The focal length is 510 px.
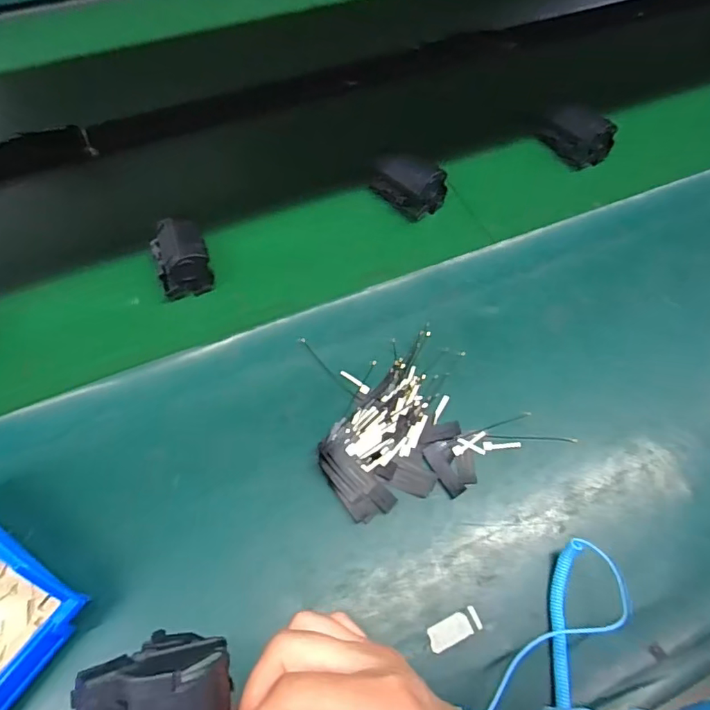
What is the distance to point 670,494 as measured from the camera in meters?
0.39

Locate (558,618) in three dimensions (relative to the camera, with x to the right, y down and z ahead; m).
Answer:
(0.133, 0.172, 0.335)

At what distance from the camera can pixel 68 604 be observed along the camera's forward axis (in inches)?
12.14

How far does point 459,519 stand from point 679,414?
20.0 cm

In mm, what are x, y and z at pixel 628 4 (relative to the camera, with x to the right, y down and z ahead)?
(392, -502, 733)

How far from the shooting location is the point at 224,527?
0.38m

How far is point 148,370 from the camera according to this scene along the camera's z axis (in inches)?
16.04

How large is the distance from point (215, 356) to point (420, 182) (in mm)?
262

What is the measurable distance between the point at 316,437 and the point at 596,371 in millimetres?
237

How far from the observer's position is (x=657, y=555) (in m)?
0.37

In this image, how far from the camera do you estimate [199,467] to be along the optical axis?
38.7 centimetres

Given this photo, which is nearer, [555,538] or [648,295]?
[555,538]

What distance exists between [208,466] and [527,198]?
0.41 metres

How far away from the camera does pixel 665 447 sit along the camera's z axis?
1.308ft

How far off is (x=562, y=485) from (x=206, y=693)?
0.29 m

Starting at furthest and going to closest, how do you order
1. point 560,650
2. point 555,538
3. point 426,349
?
point 426,349, point 555,538, point 560,650

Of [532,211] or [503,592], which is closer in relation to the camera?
[503,592]

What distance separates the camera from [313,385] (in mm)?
420

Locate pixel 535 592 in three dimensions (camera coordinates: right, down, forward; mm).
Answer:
(123, 162, 350)

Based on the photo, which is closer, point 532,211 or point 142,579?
point 142,579

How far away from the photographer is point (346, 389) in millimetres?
420

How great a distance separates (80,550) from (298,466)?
0.16 m

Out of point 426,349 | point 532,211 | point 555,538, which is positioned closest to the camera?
point 555,538
